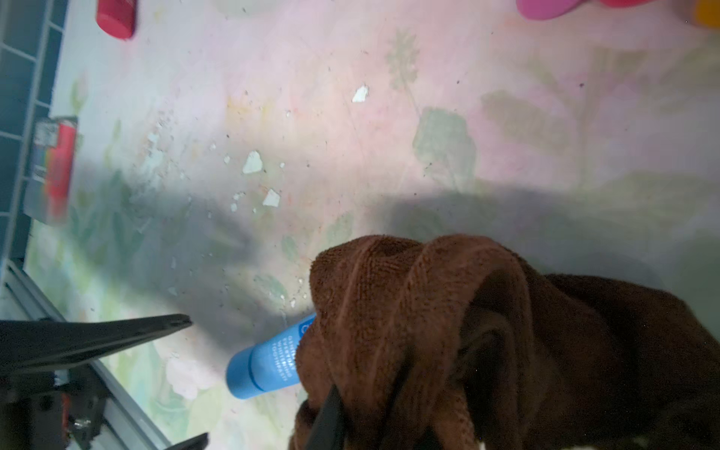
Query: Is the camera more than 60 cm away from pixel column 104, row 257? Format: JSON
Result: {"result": false}
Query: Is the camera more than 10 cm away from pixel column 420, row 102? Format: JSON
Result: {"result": true}
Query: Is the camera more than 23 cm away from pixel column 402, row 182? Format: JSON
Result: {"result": false}
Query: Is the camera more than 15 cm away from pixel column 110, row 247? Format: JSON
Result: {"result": true}
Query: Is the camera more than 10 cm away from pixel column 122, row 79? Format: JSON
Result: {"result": true}
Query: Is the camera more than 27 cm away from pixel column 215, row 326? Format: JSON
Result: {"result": false}
